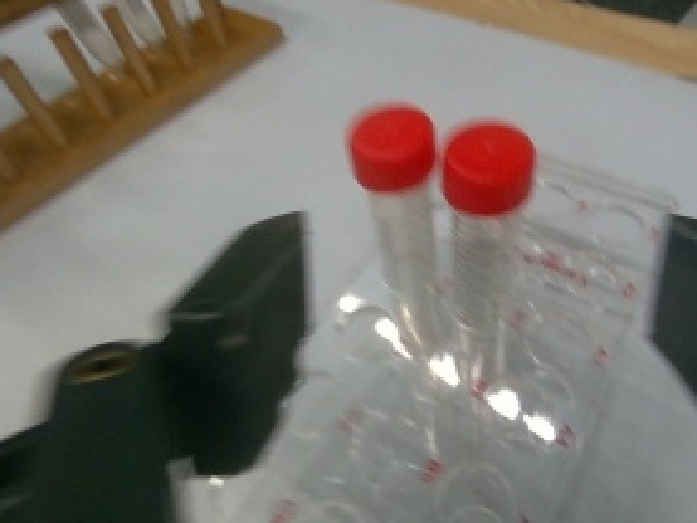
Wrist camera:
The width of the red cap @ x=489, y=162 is 0.7 inches.
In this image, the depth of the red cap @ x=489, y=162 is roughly 4.5 inches.
